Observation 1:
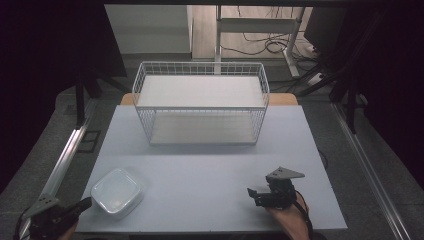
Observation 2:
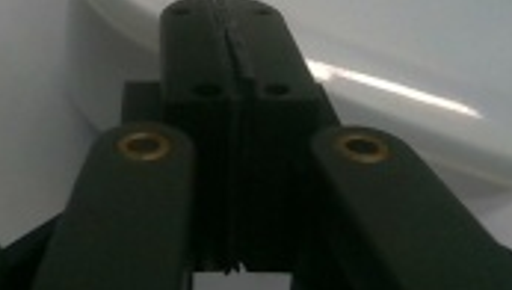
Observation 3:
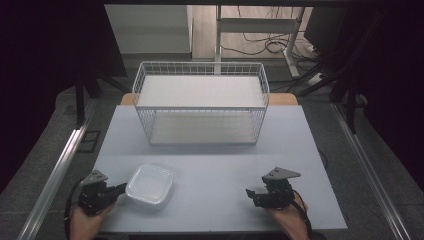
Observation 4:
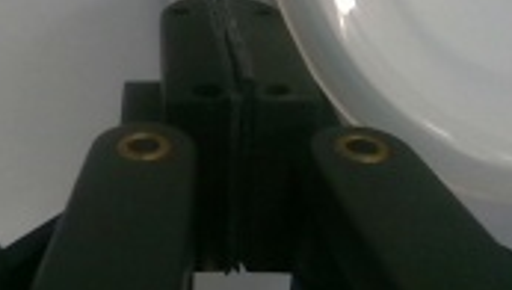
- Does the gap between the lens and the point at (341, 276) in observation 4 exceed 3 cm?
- Yes.
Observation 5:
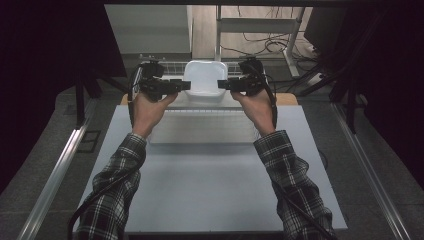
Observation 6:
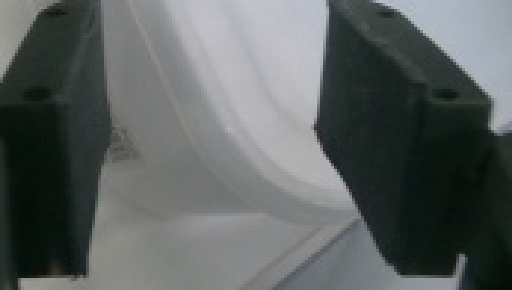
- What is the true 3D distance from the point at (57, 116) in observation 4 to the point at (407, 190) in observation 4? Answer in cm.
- Roughly 8.4 cm.
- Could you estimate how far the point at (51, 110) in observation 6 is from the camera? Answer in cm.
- Roughly 7.7 cm.
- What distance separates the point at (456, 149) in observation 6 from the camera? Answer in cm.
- Roughly 8.6 cm.
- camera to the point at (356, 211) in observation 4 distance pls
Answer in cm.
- Roughly 7.1 cm.
